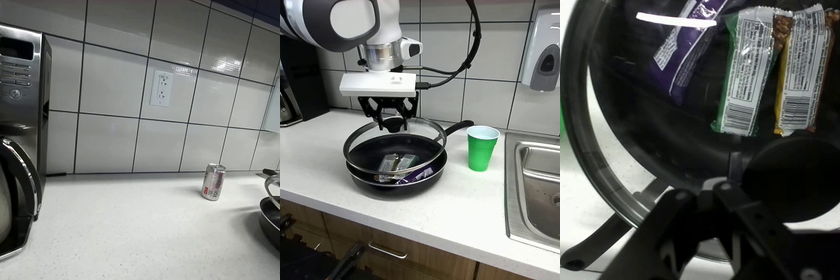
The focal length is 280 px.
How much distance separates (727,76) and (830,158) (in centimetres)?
13.8

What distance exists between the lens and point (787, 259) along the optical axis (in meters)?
0.072

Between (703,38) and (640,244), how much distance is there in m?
0.177

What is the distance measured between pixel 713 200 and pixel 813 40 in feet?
0.563

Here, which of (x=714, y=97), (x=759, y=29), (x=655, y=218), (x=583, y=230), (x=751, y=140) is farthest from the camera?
(x=583, y=230)

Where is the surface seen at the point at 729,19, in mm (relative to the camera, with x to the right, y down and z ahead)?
(25, -98, 228)

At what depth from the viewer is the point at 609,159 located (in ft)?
1.221

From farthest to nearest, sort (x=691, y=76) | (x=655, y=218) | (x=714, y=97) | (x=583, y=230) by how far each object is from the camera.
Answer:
(x=583, y=230) → (x=714, y=97) → (x=691, y=76) → (x=655, y=218)

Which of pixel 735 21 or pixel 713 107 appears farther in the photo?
pixel 713 107

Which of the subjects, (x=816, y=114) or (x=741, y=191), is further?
(x=816, y=114)

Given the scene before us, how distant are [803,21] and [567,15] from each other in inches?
8.10

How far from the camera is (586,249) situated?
0.343 m

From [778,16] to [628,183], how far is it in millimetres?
283

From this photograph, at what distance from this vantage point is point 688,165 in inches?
12.23

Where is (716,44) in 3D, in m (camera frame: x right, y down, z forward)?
(0.015, -0.083, 0.247)

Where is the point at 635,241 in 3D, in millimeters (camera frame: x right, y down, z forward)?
(-20, 32, 94)

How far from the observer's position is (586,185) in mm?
408

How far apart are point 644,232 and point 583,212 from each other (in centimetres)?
38.7

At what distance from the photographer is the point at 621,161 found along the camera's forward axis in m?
0.373

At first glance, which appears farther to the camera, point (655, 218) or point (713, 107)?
point (713, 107)

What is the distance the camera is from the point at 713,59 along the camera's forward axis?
0.849 ft

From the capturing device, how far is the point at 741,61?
0.778ft

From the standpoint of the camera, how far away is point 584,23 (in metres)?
0.179
